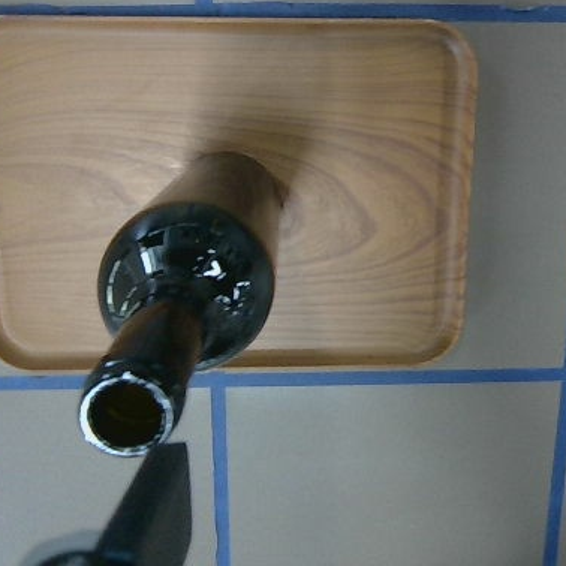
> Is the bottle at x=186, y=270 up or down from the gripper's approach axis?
up
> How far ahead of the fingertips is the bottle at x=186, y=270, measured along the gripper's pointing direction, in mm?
111 millimeters
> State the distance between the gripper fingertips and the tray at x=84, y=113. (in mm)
330 millimeters
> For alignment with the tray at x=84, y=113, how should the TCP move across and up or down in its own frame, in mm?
169 millimeters left, 88 millimeters up
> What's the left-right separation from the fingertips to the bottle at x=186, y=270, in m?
0.073 meters left
